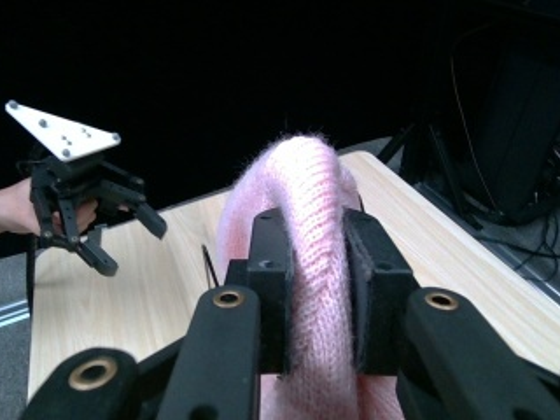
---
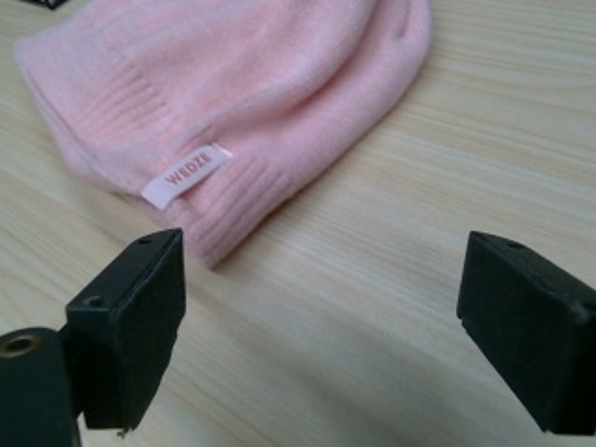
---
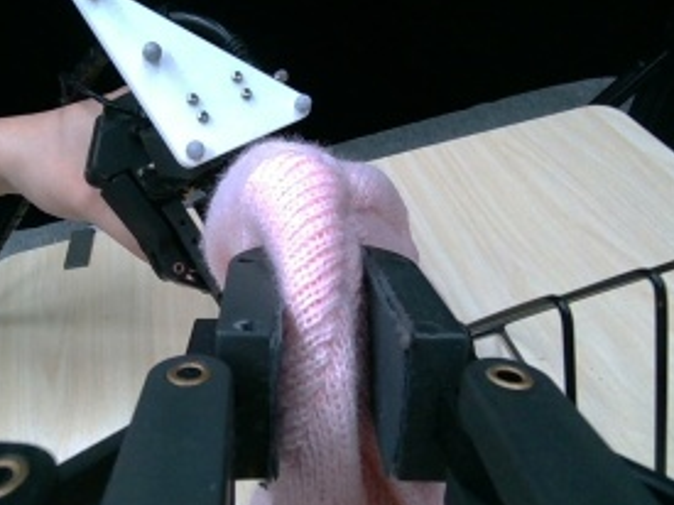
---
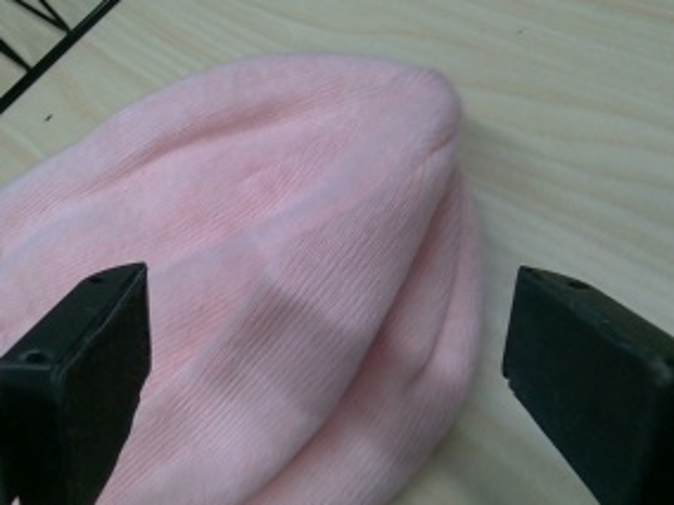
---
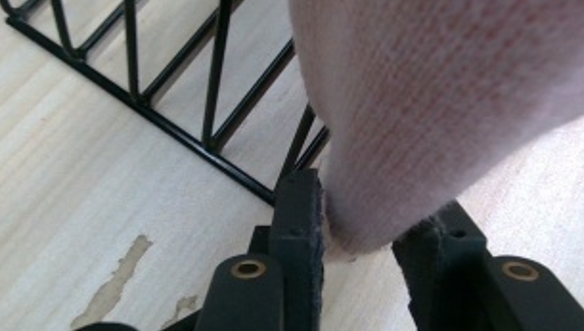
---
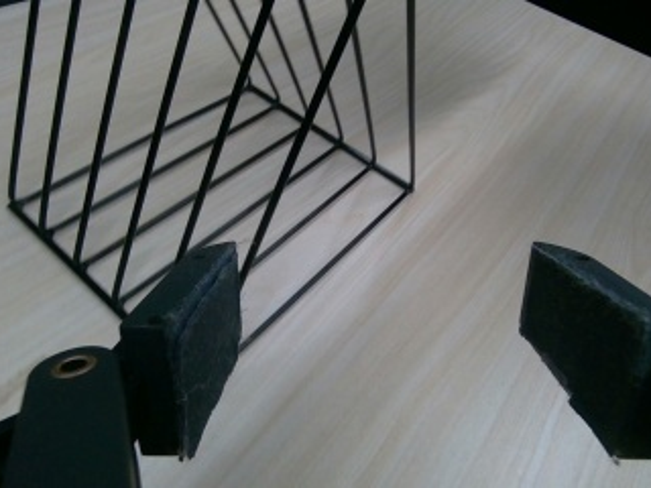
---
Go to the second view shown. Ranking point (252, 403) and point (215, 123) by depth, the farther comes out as point (215, 123).
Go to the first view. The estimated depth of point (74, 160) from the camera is 352 mm.
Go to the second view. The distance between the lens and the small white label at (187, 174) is 147 mm.
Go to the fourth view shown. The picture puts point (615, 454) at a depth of 75 mm.
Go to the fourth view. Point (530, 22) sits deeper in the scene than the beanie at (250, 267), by 64 mm.
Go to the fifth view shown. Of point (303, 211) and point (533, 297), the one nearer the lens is point (533, 297).
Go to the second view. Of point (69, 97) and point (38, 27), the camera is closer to point (69, 97).
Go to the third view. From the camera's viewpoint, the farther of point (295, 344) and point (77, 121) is point (77, 121).
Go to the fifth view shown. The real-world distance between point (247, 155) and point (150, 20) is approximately 71 mm.
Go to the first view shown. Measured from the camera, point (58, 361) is 441 mm away.
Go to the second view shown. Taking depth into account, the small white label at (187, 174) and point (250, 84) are 52 mm apart.
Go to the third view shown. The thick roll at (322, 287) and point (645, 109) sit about 1496 mm from each other.
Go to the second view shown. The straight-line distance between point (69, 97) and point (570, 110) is 218 mm.
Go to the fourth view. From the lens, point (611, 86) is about 195 mm away.
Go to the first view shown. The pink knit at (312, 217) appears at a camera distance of 91 mm.
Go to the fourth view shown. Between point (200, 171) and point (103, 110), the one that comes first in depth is point (200, 171).
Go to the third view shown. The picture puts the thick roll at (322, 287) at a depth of 90 mm.
